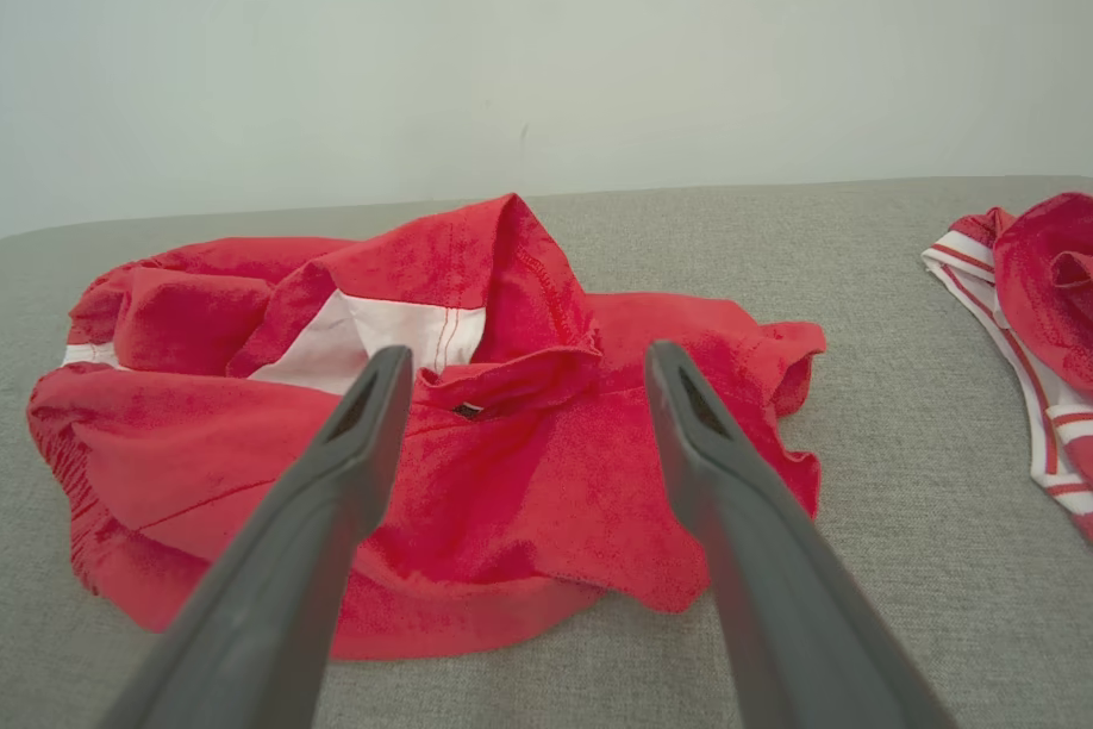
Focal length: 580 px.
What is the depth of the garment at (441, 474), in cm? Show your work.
Actual size: about 15.3 cm
Edges: (402, 226), (469, 652)
Apparent size = sqrt((469 - 402)^2 + (652 - 226)^2) = 431 px
Depth = focal length * actual size / apparent size = 580 * 15.3 / 431 = 20.6 cm
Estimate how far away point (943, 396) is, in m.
0.236
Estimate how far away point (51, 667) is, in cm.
19.6
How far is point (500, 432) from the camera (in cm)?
19.3
